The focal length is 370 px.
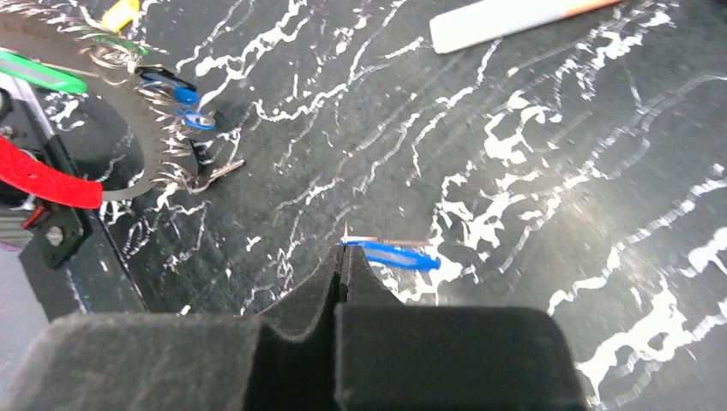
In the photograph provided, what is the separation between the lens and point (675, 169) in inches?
7.69

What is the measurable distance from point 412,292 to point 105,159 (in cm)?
33.1

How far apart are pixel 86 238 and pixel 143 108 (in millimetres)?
221

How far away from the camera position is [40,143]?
403 mm

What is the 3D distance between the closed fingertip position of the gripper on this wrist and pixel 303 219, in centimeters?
13.5

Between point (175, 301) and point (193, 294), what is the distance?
0.073 feet

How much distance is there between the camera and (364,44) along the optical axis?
0.265 metres

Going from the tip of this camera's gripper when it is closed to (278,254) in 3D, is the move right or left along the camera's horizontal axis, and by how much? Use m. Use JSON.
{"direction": "left", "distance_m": 0.058}

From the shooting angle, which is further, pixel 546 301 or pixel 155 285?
pixel 155 285

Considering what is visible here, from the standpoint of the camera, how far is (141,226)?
0.343 meters

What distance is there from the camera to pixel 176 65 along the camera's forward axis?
334 millimetres

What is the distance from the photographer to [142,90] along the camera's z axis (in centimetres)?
22.8

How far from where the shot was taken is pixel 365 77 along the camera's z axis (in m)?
0.264

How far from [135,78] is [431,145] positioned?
0.188 meters

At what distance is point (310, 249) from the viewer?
275 mm

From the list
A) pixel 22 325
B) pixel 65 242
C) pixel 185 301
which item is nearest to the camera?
pixel 185 301

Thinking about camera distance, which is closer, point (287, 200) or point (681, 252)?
point (681, 252)

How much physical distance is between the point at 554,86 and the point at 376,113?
112 millimetres

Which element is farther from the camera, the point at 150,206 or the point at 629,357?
the point at 150,206

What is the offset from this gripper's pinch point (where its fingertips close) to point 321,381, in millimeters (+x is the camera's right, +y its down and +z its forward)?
(1, 8, -93)

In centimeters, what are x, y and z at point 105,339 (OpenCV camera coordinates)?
(-2.2, 1.1, 3.2)

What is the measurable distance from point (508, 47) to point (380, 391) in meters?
0.247

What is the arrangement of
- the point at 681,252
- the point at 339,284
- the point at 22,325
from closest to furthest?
the point at 339,284 → the point at 681,252 → the point at 22,325

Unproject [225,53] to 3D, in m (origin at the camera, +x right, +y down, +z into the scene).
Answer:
(-0.118, -0.132, 0.313)

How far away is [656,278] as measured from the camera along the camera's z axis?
197mm

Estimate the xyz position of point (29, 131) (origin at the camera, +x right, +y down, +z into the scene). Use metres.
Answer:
(-0.373, -0.087, 0.409)

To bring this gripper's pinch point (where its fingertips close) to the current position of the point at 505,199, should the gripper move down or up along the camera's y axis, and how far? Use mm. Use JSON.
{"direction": "up", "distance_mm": 24}
